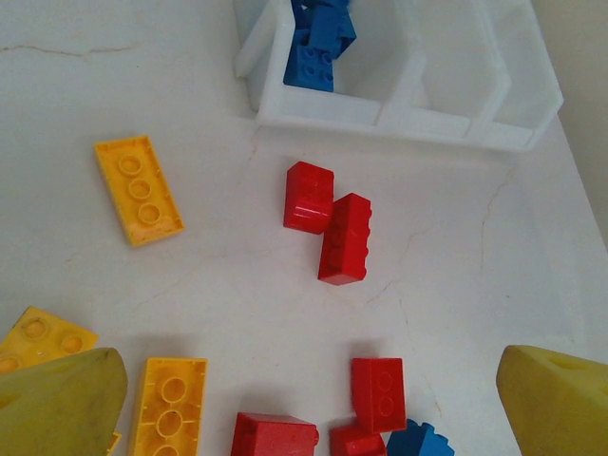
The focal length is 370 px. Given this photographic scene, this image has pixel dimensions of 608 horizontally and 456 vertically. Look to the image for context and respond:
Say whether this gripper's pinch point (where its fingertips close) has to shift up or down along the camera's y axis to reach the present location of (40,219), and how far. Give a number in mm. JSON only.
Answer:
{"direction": "up", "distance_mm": 39}

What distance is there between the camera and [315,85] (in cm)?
27.7

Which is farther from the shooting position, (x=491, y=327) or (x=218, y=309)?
(x=491, y=327)

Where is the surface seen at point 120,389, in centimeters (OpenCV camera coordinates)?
(-4.7, 4.1, 9.4)

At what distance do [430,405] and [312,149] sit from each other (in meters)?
0.234

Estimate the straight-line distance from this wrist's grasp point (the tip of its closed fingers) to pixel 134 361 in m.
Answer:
0.153

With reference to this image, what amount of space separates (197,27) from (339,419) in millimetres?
309

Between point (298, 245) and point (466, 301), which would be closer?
point (298, 245)

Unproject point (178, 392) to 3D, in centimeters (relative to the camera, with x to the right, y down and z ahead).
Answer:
(-6.7, 8.7, 19.6)

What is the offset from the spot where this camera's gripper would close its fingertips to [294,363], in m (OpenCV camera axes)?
(-0.008, 0.058, 0.162)

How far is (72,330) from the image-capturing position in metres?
0.164

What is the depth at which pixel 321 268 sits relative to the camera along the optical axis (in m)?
0.282

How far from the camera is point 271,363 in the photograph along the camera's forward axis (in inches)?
9.71

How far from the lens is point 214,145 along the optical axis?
26.6 cm

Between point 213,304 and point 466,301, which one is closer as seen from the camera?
point 213,304

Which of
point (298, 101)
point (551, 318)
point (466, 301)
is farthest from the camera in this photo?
point (551, 318)

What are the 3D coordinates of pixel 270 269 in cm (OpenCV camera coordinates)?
(-2.4, 2.9, 26.4)

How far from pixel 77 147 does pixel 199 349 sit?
0.461 ft

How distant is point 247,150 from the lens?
0.280 metres

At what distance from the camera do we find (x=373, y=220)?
32.7cm

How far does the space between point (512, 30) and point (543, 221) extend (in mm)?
241

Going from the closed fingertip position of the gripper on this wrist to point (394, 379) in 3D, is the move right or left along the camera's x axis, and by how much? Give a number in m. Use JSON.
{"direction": "right", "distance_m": 0.063}

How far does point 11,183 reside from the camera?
0.651 ft

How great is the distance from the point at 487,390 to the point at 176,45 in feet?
1.304

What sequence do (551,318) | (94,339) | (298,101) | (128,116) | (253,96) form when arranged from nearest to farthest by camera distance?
(94,339)
(128,116)
(298,101)
(253,96)
(551,318)

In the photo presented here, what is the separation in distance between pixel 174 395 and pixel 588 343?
50.3 centimetres

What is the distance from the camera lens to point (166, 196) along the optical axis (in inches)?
9.00
